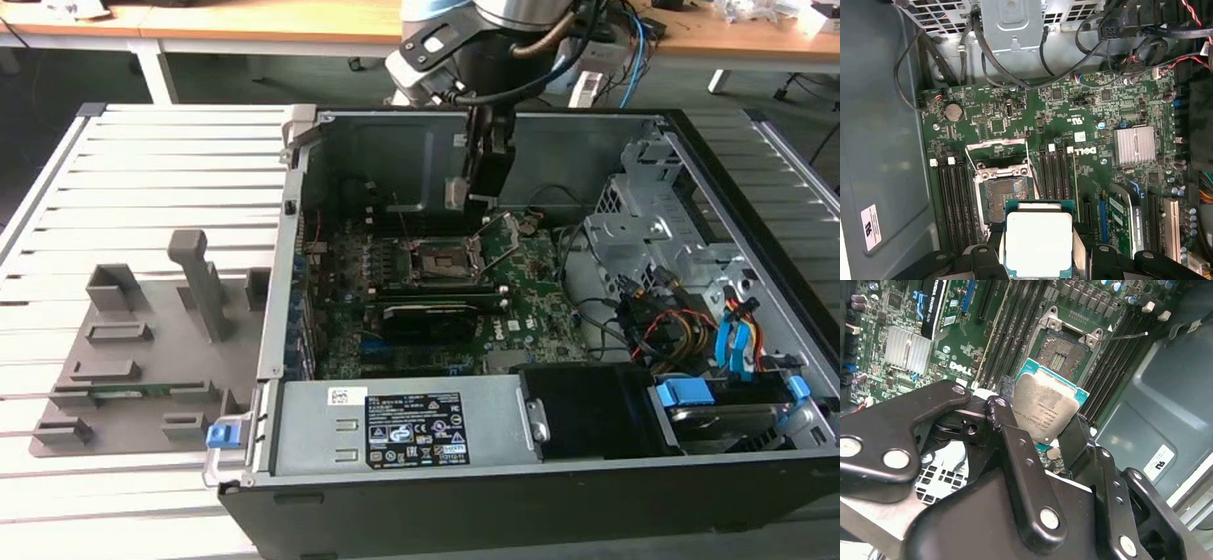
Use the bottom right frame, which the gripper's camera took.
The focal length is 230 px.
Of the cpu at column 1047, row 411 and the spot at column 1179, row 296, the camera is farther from the spot at column 1179, row 296.
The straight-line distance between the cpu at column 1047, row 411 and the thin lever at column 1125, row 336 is 172 mm.
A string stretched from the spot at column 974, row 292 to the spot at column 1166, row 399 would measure 219 mm.
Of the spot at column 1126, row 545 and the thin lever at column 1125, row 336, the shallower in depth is the spot at column 1126, row 545.
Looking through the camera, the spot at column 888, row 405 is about 75 mm away.
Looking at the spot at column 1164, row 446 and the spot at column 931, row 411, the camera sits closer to the spot at column 931, row 411.
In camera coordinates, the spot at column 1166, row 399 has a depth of 218 mm.
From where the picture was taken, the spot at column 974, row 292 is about 235 mm away.
